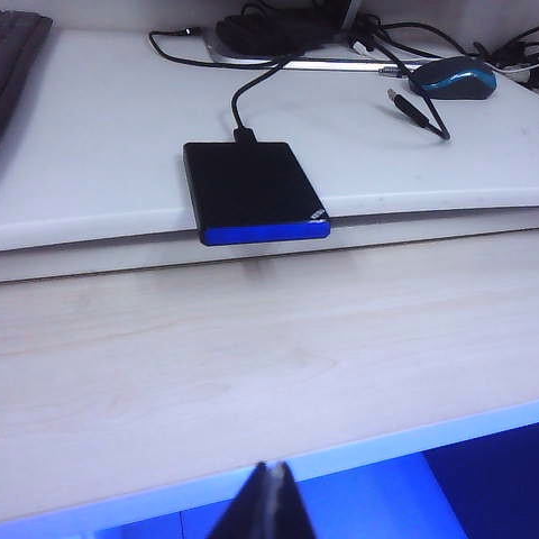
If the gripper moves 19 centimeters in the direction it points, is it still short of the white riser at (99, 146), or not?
yes
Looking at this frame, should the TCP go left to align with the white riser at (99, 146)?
yes
